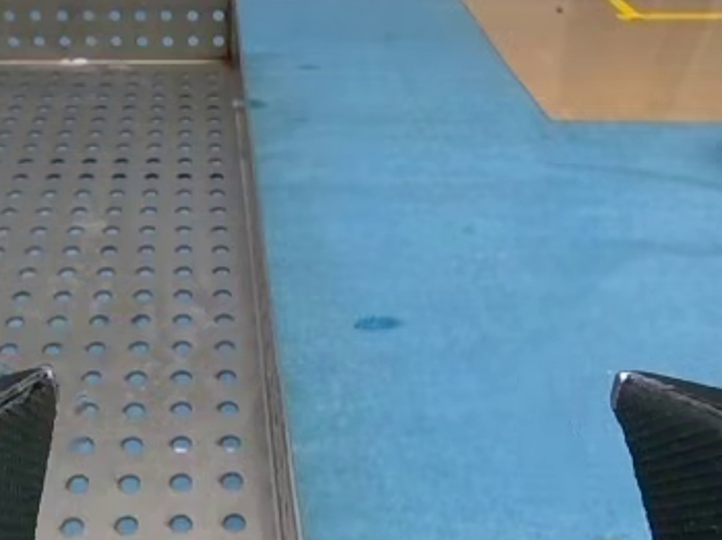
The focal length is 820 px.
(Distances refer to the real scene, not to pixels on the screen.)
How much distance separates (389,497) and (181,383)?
0.250ft

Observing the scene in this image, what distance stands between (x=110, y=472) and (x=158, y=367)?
1.84 inches

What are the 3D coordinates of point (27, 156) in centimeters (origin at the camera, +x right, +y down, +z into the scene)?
(-15.9, -5.5, 37.7)

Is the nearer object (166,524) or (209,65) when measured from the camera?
(166,524)

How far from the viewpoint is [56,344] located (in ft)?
0.883

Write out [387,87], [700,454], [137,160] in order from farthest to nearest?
[387,87]
[137,160]
[700,454]

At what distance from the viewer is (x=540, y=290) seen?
32.3 cm

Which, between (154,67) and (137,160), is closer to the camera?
(137,160)

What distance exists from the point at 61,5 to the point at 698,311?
36.5cm

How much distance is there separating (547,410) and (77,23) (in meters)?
0.352

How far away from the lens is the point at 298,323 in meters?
0.290

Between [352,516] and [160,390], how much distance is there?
0.075m

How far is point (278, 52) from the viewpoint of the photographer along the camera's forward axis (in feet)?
1.661

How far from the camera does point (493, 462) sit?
0.243 meters

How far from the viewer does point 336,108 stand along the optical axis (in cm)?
44.6

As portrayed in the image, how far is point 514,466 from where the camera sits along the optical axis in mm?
242

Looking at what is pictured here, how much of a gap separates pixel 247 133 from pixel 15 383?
30.0 centimetres

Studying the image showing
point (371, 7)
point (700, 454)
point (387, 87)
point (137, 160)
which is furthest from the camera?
point (371, 7)

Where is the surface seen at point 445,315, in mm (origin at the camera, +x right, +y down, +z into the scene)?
(30, 17, 301)

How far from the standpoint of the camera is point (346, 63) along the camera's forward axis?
50.2 centimetres

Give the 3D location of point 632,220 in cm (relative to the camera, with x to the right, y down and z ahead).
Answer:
(11.6, -2.1, 37.8)

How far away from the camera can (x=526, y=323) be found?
0.303m

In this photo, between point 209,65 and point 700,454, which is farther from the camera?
point 209,65
